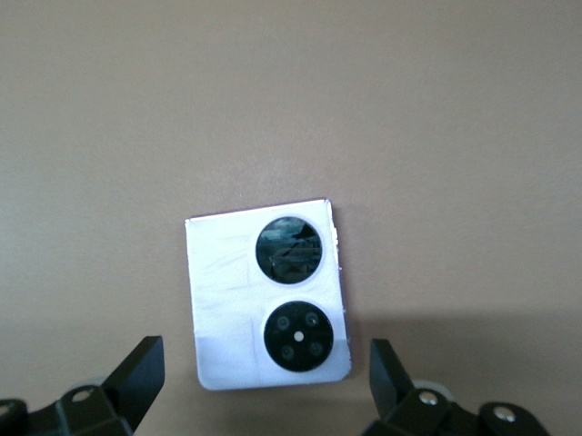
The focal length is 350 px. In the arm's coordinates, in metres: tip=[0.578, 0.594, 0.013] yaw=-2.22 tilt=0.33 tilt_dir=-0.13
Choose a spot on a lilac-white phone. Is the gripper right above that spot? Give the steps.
Lilac-white phone: at (266, 306)
Going straight down, the gripper lands at: (270, 347)
Gap right in the picture: about -0.001 m
Gap up in the picture: about 0.019 m
Picture right, in the arm's axes = (cos(yaw), sin(yaw)) = (cos(-2.22), sin(-2.22)) = (-0.605, -0.797)
Picture up, in the arm's axes = (-sin(yaw), cos(yaw)) = (0.797, -0.605)
Move = gap right * picture right + gap up * picture up = -0.001 * (-0.605, -0.797) + 0.019 * (0.797, -0.605) = (0.016, -0.011) m
New position = tip + move = (0.578, 0.594) + (0.016, -0.011) = (0.594, 0.583) m
Length of the move = sqrt(0.016^2 + (-0.011)^2) = 0.019 m
Lined up (within 0.02 m)? 0.019 < 0.02, so yes
